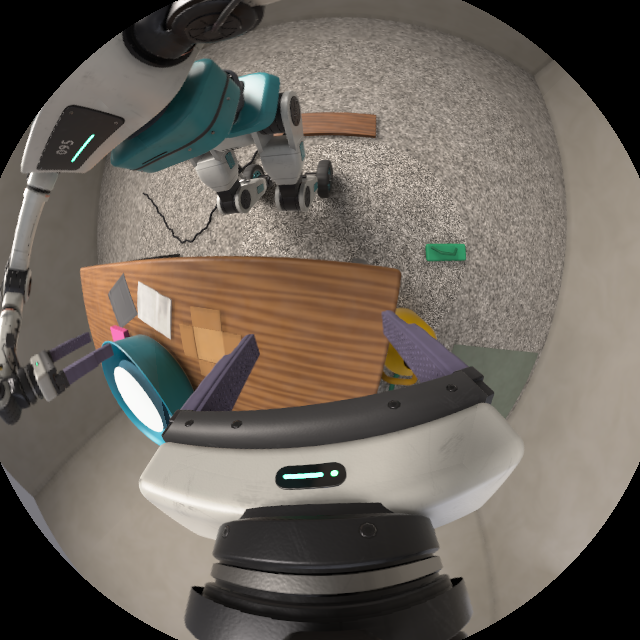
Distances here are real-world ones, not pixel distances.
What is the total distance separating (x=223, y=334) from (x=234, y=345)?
3.9 cm

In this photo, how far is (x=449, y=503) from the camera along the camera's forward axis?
3.2cm

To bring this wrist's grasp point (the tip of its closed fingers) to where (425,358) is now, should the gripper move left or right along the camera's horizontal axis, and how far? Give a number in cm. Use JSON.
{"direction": "right", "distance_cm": 6.3}

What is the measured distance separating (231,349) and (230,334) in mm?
41

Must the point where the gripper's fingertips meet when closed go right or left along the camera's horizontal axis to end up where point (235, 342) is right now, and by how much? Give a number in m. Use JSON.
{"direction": "left", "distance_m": 0.202}

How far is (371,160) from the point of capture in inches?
35.98

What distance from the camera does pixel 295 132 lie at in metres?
0.420

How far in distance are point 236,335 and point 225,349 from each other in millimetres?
59

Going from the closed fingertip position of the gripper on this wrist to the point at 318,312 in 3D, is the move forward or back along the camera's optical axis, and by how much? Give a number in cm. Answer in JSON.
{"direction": "forward", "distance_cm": 21.9}

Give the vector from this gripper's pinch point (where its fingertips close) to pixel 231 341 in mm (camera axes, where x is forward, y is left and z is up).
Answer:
(272, 214, -38)

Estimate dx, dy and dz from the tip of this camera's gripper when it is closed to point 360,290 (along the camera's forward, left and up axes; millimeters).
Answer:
(191, -79, 71)

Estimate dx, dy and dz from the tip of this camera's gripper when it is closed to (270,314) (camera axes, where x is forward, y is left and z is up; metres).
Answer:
(0.237, 0.105, 0.026)

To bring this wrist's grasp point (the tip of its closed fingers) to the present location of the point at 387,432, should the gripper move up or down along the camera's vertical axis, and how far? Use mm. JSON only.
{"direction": "down", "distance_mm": 21}

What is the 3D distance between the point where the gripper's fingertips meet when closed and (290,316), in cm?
24.0

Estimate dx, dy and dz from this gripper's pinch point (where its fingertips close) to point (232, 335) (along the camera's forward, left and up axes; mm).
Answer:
(265, 208, -23)

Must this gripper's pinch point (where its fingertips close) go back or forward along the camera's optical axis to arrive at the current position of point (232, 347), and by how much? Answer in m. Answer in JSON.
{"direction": "forward", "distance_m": 0.277}

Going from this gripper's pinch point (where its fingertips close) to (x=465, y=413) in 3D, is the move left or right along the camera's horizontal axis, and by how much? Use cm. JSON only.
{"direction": "right", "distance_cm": 4.8}

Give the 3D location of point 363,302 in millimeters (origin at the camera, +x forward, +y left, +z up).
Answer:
(405, -85, 34)

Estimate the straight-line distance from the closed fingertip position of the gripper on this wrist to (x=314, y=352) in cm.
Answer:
25.6

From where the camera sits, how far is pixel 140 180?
1.108 metres
